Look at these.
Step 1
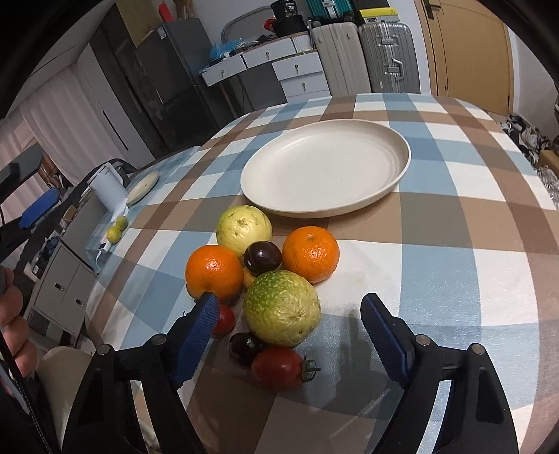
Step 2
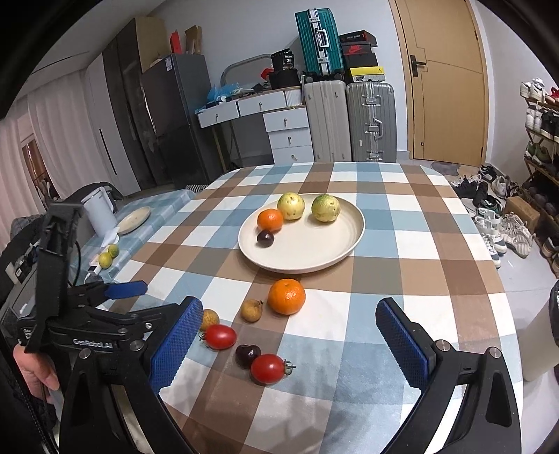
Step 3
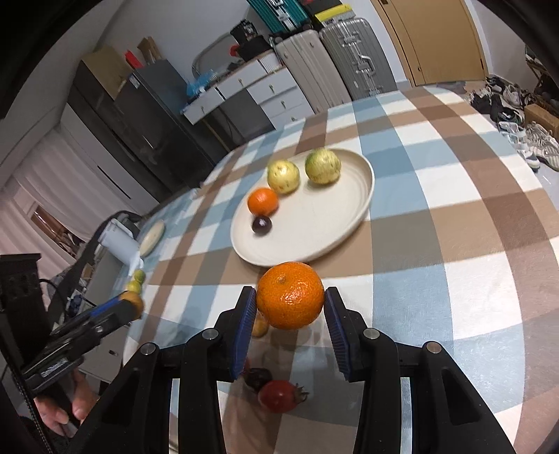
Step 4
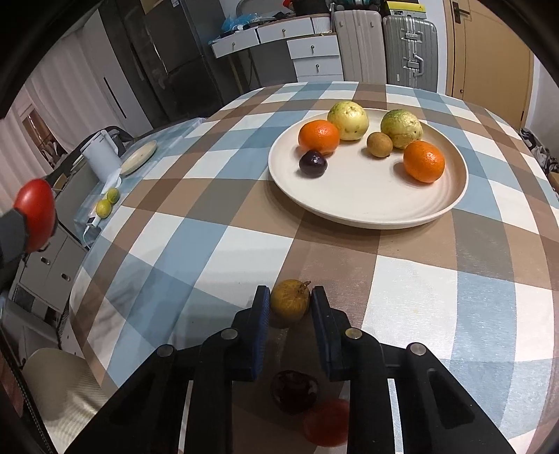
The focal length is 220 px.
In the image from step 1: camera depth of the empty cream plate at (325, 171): 25.4 centimetres
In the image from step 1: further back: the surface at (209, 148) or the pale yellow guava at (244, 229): the surface at (209, 148)
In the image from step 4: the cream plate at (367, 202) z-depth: 18.0 centimetres
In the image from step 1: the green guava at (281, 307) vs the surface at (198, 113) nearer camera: the green guava at (281, 307)
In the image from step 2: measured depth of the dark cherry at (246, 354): 19.6 centimetres
